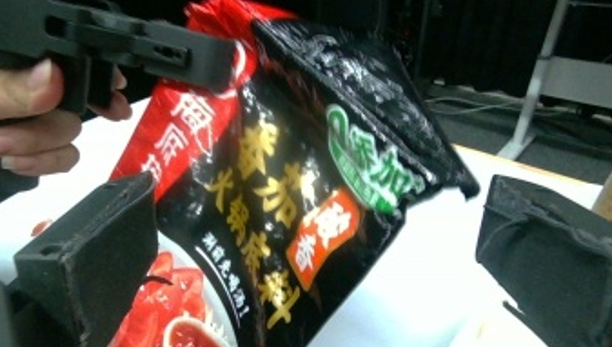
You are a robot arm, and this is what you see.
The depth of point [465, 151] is 51.1 cm.
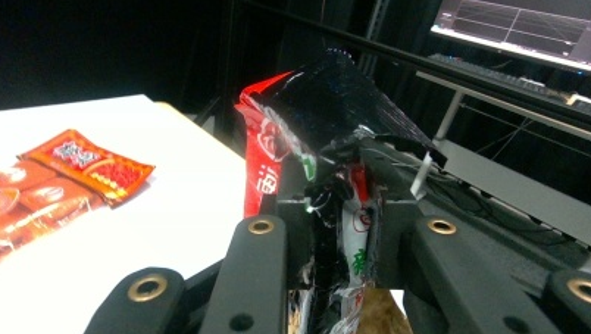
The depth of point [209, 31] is 151.9 cm.
